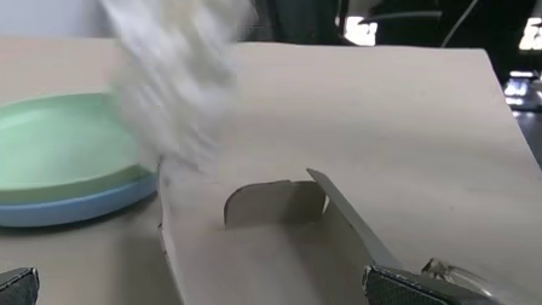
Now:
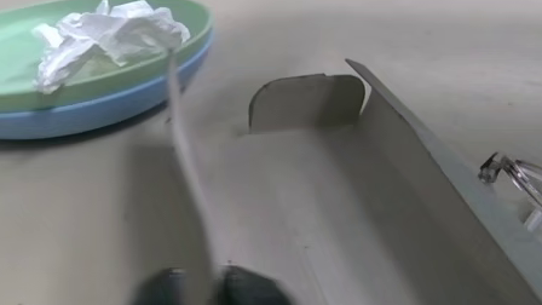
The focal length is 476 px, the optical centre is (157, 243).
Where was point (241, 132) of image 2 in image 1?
[217, 227]
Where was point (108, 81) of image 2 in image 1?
[100, 181]
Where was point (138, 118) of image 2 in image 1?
[126, 209]
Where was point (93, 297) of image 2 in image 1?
out of view
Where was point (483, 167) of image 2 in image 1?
[427, 267]
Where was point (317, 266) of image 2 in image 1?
out of view
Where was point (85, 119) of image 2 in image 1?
[78, 212]
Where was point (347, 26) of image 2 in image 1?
[313, 128]
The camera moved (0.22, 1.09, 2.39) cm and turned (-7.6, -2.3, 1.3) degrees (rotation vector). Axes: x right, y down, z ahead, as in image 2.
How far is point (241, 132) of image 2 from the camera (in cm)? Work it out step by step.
In image 1: (217, 227)
Lens distortion: small
Corrected for the turn = (217, 227) rotated by (7.6, 2.3, -1.3) degrees = (236, 161)
Disparity in y = 161 - 132 = 29 px
Pixels from centre = 161 - 243 = -82 px
Depth = (focal length × move down - pixels from centre × move ahead) / disparity = (476 × 1.09 - (-82) × 2.39) / 29 = (518.84 - (-195.98)) / 29 = 714.82 / 29 = 24.6 cm
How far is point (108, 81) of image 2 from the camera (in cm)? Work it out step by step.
In image 1: (100, 181)
Lens distortion: small
Corrected for the turn = (100, 181) rotated by (7.6, 2.3, -1.3) degrees = (116, 117)
Disparity in y = 117 - 81 = 36 px
Pixels from centre = 117 - 243 = -126 px
Depth = (focal length × move down - pixels from centre × move ahead) / disparity = (476 × 1.09 - (-126) × 2.39) / 36 = (518.84 - (-301.14)) / 36 = 819.98 / 36 = 22.8 cm
